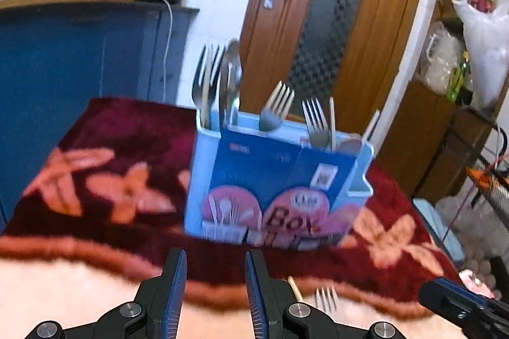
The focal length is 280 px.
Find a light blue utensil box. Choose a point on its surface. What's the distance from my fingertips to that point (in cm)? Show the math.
Where the fingertips would meet: at (217, 256), depth ≈ 13.1 cm
Light blue utensil box: at (258, 189), depth ≈ 23.7 cm
Ahead = object depth - fingertip depth = 23.7 - 13.1 = 10.6 cm
Right of the fingertips ≈ 3.5 cm
Down from the fingertips ≈ -2.9 cm
Distance = √(ahead² + right² + down²) = √(10.6² + 3.5² + (-2.9)²) = 11.5 cm
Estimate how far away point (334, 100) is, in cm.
140.1
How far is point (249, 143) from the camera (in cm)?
21.7
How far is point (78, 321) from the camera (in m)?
0.173
